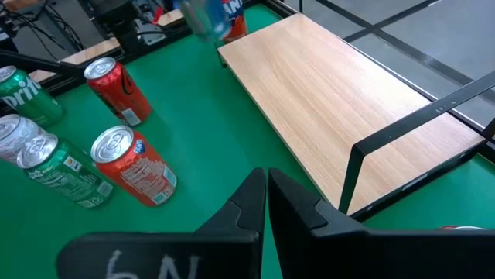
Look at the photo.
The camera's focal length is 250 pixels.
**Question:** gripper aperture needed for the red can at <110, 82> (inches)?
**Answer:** Best guess: 2.3in.

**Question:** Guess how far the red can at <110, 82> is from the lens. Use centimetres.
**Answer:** The depth is 40.7cm.

